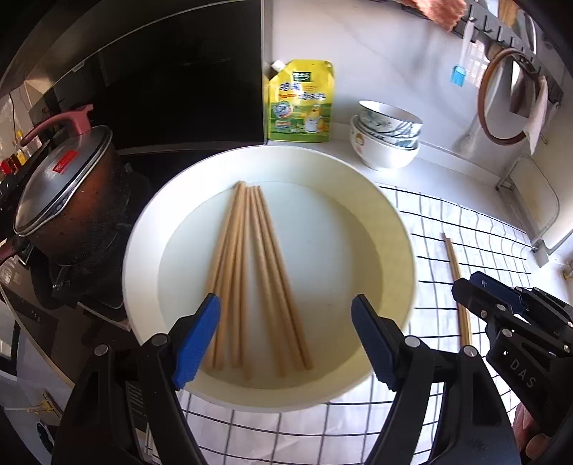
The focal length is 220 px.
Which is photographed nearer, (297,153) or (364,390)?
(364,390)

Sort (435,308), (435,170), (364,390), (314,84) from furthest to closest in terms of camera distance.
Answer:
(435,170), (314,84), (435,308), (364,390)

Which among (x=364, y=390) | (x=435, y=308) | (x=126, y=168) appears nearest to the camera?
(x=364, y=390)

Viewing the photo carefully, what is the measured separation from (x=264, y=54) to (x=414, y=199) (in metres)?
0.343

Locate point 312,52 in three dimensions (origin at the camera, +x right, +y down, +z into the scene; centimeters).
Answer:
(4.9, -34.6, 29.2)

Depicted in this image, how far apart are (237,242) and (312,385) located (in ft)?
0.557

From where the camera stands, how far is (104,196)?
0.607 ft

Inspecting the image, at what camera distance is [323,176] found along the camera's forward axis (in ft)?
0.915

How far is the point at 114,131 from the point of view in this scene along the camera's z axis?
363mm

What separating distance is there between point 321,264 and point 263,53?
1.069 feet

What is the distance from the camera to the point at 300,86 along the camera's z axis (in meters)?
0.344

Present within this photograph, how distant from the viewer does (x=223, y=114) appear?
34.5 centimetres

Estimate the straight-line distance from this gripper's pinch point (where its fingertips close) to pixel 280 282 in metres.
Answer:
0.091

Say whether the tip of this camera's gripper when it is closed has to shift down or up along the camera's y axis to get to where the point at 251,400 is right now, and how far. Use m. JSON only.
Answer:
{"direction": "down", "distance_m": 0.083}

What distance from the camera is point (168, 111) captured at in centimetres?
33.5

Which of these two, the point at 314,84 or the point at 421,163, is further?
the point at 421,163

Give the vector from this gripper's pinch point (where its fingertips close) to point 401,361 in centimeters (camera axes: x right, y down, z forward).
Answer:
(4.4, 1.2, -6.5)

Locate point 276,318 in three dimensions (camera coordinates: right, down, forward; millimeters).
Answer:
(-9, 76, 201)

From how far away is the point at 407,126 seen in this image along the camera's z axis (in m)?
0.265

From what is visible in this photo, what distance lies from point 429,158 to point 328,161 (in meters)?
0.344

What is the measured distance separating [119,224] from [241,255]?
167 millimetres

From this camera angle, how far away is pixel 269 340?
191 mm

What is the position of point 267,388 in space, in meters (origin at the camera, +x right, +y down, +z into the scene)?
(-0.017, 0.134, 0.164)

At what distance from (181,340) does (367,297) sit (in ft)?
0.638

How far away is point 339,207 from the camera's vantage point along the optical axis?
0.285m

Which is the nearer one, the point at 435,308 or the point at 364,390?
the point at 364,390

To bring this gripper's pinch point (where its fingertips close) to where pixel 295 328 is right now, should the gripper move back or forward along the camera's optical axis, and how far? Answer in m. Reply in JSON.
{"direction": "forward", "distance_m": 0.067}
